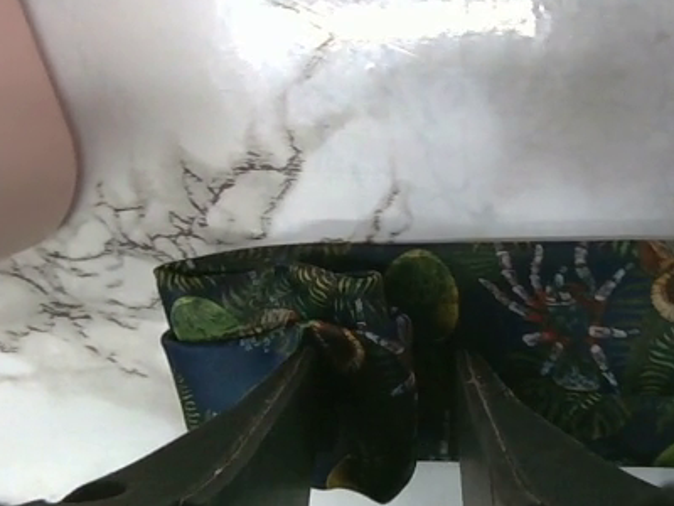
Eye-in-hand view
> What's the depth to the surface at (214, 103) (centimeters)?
The surface at (214, 103) sits about 15.8 cm away.
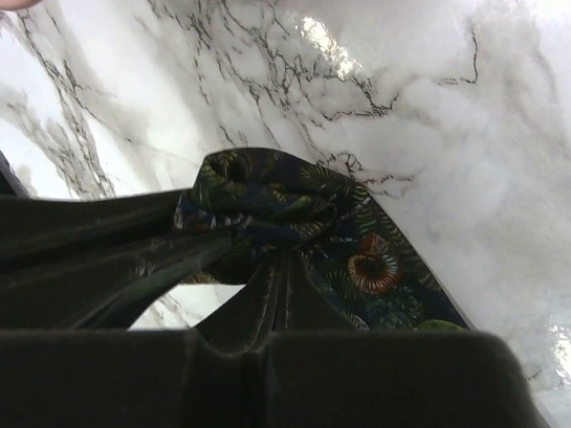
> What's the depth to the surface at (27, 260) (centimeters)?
The surface at (27, 260) sits about 7.7 cm away.
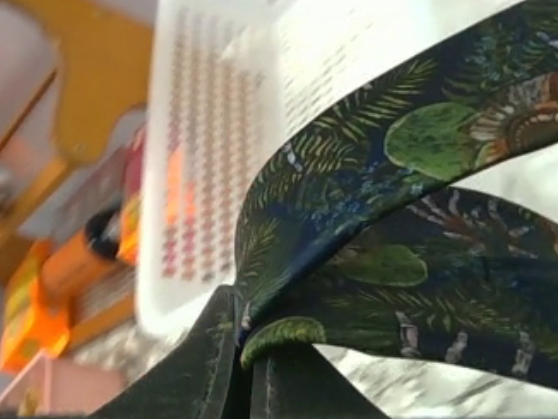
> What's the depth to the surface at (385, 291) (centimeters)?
The surface at (385, 291) sits about 13.2 cm away.
